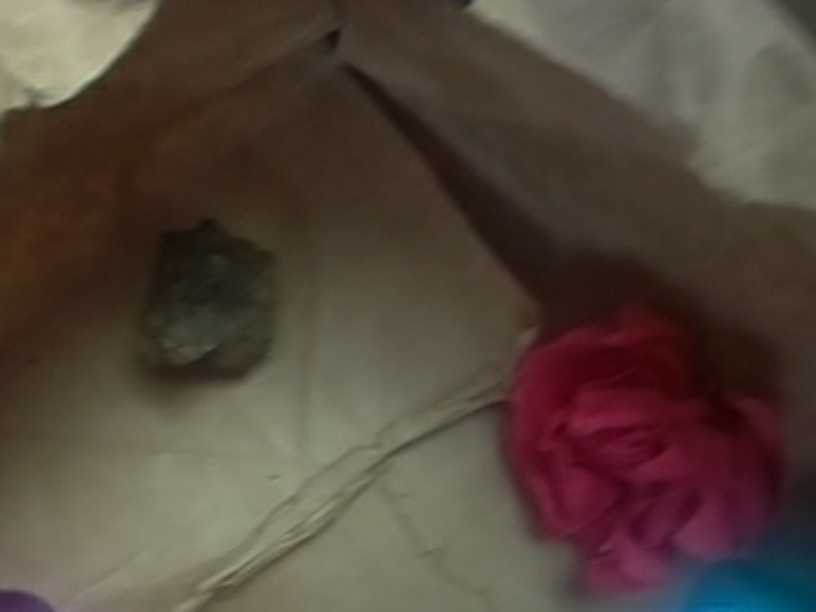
<question>Cutting away the image from the bottom up, is the rock gone before the red flower at (646, 449)?</question>
<answer>no</answer>
<question>If this photo were cut into a left photo and a right photo, which one, right or left, would the rock mostly be missing from?</question>
<answer>right</answer>
<question>A gripper sweeps horizontally across the image from the right edge to the left edge. Which does it pass first, the rock or the red flower at (646, 449)?</question>
<answer>the red flower</answer>
